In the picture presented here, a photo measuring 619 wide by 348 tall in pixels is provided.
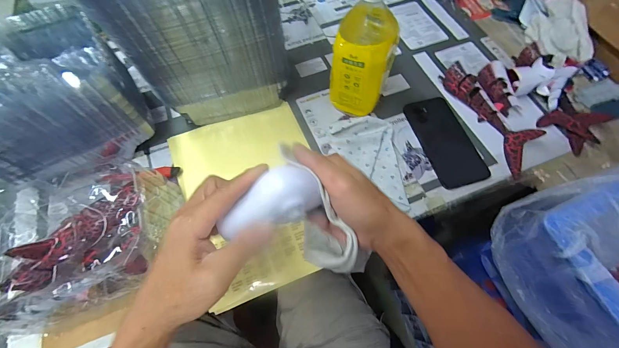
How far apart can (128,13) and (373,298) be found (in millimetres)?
603

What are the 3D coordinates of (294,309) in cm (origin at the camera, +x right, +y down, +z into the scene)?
(-3.0, 27.1, 53.4)

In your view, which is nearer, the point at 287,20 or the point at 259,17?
the point at 259,17

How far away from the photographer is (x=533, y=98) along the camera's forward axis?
0.48m

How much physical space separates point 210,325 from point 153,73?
44.2 cm

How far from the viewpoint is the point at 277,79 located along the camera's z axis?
16.64 inches

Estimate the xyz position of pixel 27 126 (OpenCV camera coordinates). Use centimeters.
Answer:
(-33.2, -5.6, 31.5)

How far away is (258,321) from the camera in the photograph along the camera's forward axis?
0.59 meters

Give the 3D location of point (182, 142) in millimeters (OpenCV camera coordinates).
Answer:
(-215, -53, 455)

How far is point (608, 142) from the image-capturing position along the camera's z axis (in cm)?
45.5

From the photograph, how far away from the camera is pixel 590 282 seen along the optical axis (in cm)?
26.0

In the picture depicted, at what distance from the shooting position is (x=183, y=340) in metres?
0.47

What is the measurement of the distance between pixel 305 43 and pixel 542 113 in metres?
0.46

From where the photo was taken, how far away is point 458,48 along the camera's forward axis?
0.54 metres

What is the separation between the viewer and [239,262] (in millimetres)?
236

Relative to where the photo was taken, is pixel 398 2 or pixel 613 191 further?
pixel 398 2

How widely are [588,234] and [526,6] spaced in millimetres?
506

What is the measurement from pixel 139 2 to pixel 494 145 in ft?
1.72

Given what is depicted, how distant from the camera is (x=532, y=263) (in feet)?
1.04

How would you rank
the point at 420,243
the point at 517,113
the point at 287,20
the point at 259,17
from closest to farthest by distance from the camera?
the point at 420,243
the point at 259,17
the point at 517,113
the point at 287,20

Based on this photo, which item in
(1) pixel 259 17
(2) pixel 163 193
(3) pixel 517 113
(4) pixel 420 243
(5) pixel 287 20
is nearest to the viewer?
(4) pixel 420 243

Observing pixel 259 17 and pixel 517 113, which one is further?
pixel 517 113

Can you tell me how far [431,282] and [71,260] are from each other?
40.7cm
